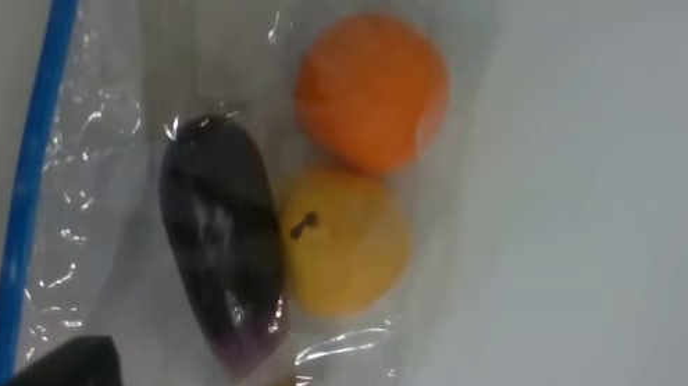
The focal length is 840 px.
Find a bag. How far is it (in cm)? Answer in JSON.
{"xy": [280, 32], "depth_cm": 44.4}
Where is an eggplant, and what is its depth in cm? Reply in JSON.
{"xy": [216, 197], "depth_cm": 35.4}
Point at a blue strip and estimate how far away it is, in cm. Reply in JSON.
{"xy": [9, 331], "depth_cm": 39.8}
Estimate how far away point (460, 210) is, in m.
0.46
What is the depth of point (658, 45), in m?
0.49
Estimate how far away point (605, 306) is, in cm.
46.8
